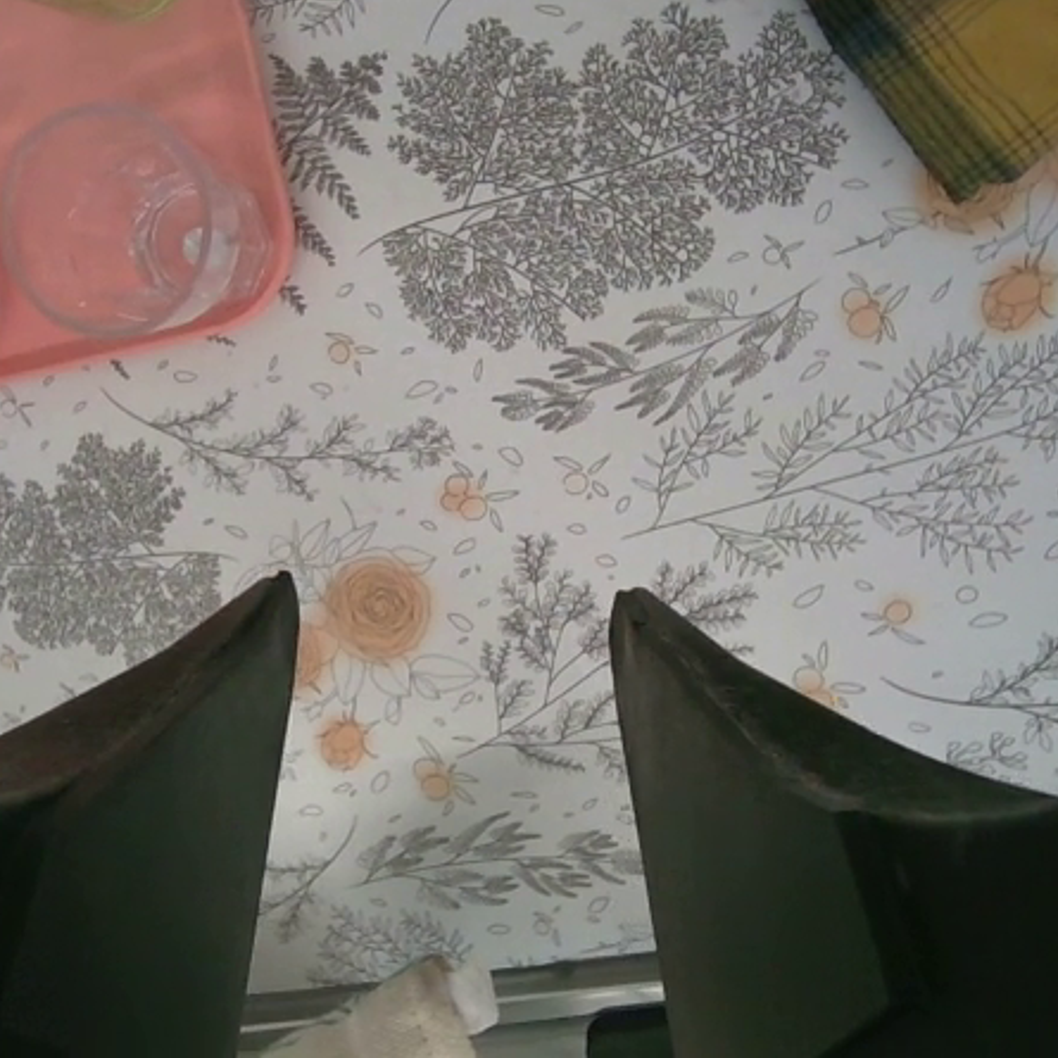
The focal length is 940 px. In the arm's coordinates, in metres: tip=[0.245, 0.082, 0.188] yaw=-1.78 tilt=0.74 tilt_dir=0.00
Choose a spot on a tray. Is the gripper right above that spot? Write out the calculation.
Tray: pixel (13, 60)
Going straight down, the gripper lands at: (556, 467)
Offset right in the image ≈ -0.192 m
Offset up in the image ≈ 0.140 m
Image right, in the arm's axes = (cos(yaw), sin(yaw)) = (cos(-1.78), sin(-1.78)) = (-0.208, -0.978)
Image up, in the arm's axes = (-sin(yaw), cos(yaw)) = (0.978, -0.208)
Move = offset right * image right + offset up * image up = -0.192 * (-0.208, -0.978) + 0.140 * (0.978, -0.208) = (0.177, 0.159) m
New position = tip + move = (0.245, 0.082) + (0.177, 0.159) = (0.422, 0.241) m
Distance to move = sqrt(0.177^2 + 0.159^2) = 0.238 m
Lined up (within 0.02 m)? 0.238 >= 0.02, so no
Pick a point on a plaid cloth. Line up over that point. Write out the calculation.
Plaid cloth: pixel (985, 29)
Going straight down, the gripper lands at: (556, 467)
Offset right in the image ≈ 0.120 m
Offset up in the image ≈ 0.131 m
Image right, in the arm's axes = (cos(yaw), sin(yaw)) = (cos(-1.78), sin(-1.78)) = (-0.208, -0.978)
Image up, in the arm's axes = (-sin(yaw), cos(yaw)) = (0.978, -0.208)
Move = offset right * image right + offset up * image up = 0.120 * (-0.208, -0.978) + 0.131 * (0.978, -0.208) = (0.103, -0.145) m
New position = tip + move = (0.245, 0.082) + (0.103, -0.145) = (0.348, -0.063) m
Distance to move = sqrt(0.103^2 + (-0.145)^2) = 0.178 m
Lined up already (within 0.02 m)? 0.178 >= 0.02, so no
